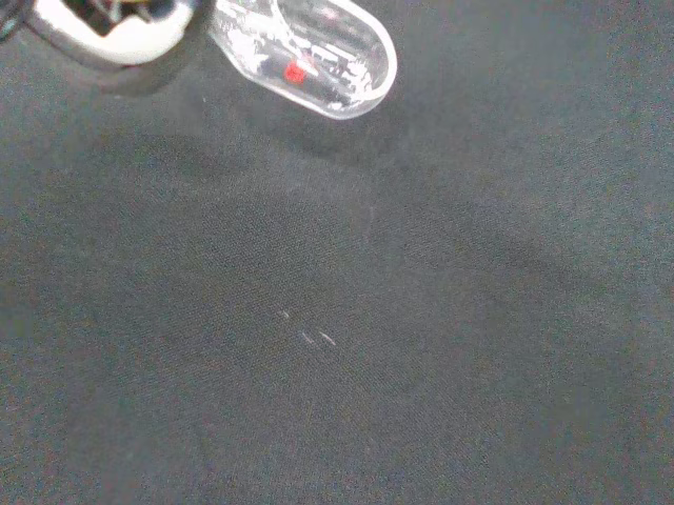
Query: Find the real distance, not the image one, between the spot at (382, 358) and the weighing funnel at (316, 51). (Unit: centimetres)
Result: 10.8 centimetres.
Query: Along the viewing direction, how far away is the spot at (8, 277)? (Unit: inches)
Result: 7.1 inches.
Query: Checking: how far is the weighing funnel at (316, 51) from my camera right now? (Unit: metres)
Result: 0.222 metres.
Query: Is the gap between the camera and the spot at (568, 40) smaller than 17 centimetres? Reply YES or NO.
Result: NO.
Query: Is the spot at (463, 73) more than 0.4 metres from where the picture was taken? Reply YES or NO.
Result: NO.
